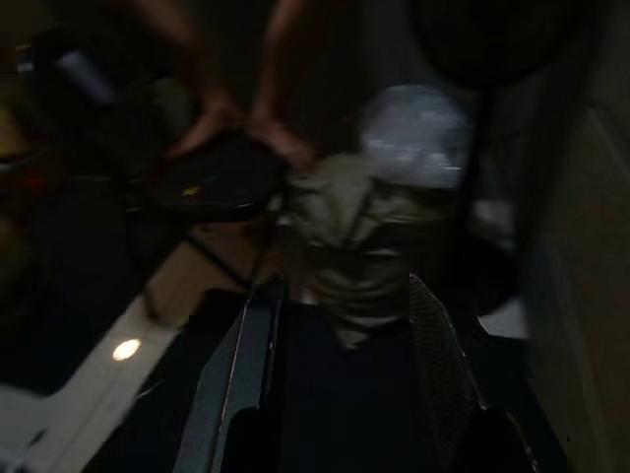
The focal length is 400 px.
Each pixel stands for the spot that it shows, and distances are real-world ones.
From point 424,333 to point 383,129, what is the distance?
0.857 metres

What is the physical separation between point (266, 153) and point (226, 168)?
10.3cm

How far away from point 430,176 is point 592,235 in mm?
333

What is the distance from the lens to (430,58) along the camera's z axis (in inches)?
31.03

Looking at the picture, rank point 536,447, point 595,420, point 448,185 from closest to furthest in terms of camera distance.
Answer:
point 536,447 < point 595,420 < point 448,185

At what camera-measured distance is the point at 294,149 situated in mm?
957

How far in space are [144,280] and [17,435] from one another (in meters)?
0.429

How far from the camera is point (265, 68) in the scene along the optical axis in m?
0.898

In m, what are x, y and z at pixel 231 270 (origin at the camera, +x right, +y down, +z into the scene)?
(-0.195, 0.095, 0.918)

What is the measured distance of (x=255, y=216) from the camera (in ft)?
2.768

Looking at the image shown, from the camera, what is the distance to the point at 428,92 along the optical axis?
0.980m

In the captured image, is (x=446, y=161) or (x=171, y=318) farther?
(x=171, y=318)

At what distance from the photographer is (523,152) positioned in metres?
0.982

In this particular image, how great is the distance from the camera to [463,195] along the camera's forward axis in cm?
87.4

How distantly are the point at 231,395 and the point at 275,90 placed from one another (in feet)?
3.003

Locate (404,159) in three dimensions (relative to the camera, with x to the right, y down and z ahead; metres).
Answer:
(0.186, -0.149, 0.853)

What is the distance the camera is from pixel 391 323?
953 mm

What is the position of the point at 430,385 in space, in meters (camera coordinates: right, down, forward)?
(0.025, 0.034, 0.087)

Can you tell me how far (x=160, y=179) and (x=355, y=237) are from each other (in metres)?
0.482

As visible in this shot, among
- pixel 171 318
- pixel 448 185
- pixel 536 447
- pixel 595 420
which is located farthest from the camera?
pixel 171 318

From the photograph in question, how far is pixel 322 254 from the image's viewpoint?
0.938 m

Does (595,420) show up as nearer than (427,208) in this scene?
Yes
